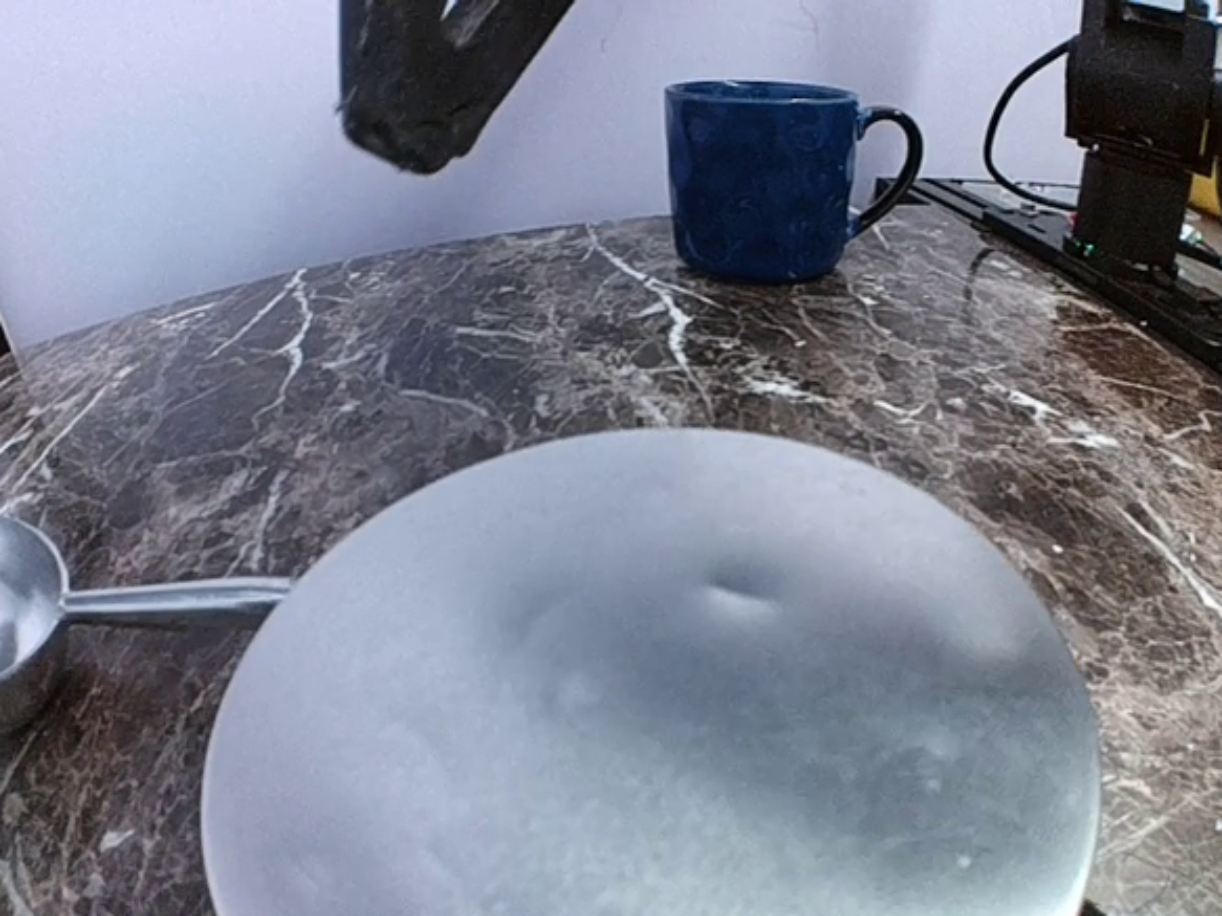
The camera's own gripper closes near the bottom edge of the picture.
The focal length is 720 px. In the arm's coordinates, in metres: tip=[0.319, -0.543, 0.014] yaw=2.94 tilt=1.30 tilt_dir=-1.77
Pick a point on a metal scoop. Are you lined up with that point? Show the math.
Metal scoop: pixel (38, 602)
Where the gripper would land, going straight down: (672, 886)
Gap right in the picture ≈ -0.155 m
Gap up in the picture ≈ 0.048 m
Picture right, in the arm's axes = (cos(yaw), sin(yaw)) = (cos(2.94), sin(2.94)) = (-0.980, 0.200)
Picture up, in the arm's axes = (-sin(yaw), cos(yaw)) = (-0.200, -0.980)
Move = gap right * picture right + gap up * picture up = -0.155 * (-0.980, 0.200) + 0.048 * (-0.200, -0.980) = (0.142, -0.078) m
Goal = tip + move = (0.319, -0.543) + (0.142, -0.078) = (0.461, -0.621) m
Length of the move = sqrt(0.142^2 + (-0.078)^2) = 0.162 m
Lined up (within 0.02 m)? 0.162 >= 0.02, so no
